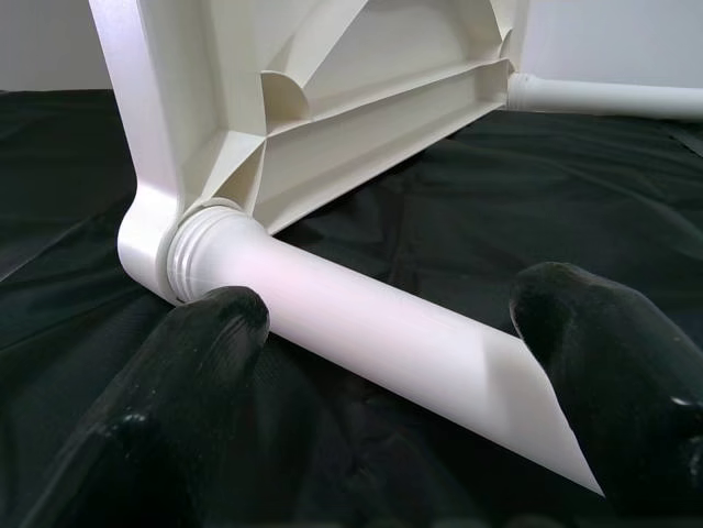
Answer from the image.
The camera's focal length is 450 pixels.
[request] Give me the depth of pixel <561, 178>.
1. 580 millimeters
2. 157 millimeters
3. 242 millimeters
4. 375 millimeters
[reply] 4
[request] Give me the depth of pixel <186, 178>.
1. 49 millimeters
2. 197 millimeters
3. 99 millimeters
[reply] 2
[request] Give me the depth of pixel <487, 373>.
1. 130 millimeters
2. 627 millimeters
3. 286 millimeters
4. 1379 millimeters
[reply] 1
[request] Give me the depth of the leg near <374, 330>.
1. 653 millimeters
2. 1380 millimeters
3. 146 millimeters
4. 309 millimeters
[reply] 3
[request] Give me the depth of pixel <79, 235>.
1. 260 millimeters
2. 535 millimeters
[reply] 1
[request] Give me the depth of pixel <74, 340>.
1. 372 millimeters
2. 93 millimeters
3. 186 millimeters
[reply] 3
